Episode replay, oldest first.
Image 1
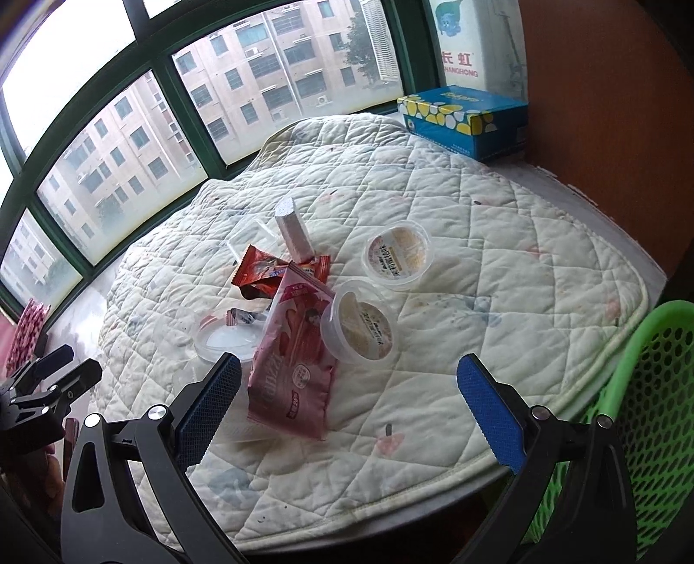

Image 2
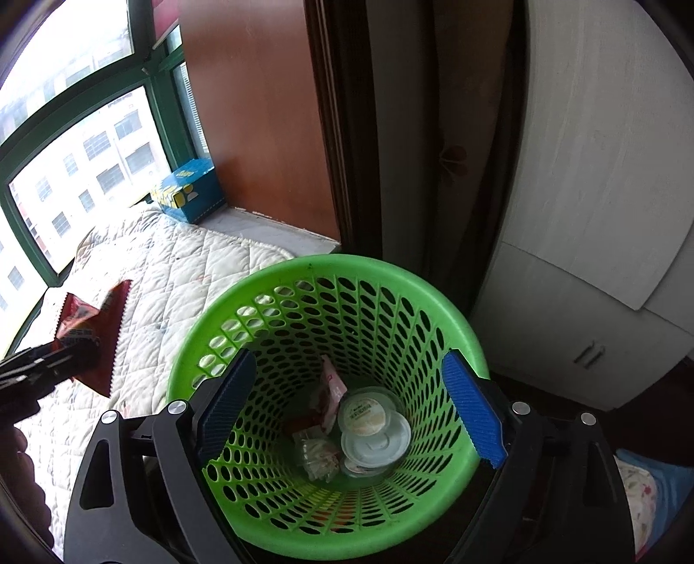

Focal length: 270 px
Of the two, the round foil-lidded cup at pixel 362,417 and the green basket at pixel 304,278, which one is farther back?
the round foil-lidded cup
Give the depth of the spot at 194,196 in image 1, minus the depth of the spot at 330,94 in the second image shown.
37.6 cm
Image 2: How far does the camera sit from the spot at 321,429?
~33.6 cm
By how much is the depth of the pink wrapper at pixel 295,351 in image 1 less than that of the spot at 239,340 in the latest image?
7.9 cm
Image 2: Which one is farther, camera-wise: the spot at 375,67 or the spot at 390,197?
the spot at 390,197
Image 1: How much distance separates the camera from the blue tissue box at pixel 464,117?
~31.3 cm
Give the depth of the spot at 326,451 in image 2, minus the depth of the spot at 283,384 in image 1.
13.4 cm
